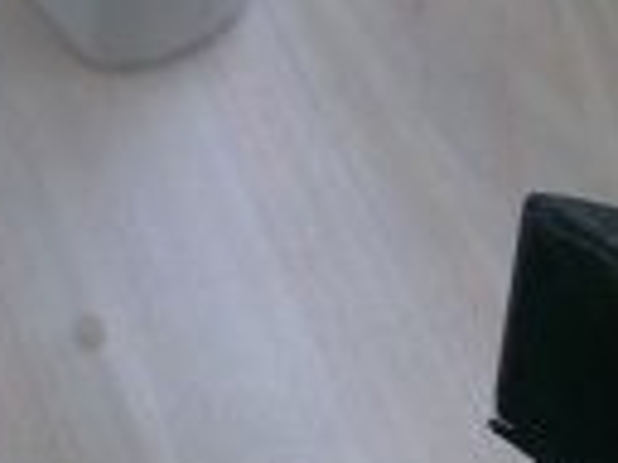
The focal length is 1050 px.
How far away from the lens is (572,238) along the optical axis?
9.4cm

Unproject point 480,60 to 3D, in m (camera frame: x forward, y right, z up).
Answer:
(0.225, 0.032, 0.035)

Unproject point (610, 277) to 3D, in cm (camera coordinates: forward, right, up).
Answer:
(9.1, 2.2, -0.3)

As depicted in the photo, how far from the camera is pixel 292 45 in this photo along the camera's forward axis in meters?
0.21

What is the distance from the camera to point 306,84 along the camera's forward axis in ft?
0.70

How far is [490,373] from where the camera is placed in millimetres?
212

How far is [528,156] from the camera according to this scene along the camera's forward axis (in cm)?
22.4

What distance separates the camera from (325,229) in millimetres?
208

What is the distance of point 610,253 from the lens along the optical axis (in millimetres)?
92

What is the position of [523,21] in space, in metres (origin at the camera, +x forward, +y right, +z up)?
(0.230, 0.041, 0.043)

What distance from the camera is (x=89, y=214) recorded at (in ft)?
0.64

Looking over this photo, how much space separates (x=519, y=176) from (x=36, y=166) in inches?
3.70

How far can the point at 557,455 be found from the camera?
0.10 metres

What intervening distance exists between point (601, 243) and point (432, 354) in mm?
118
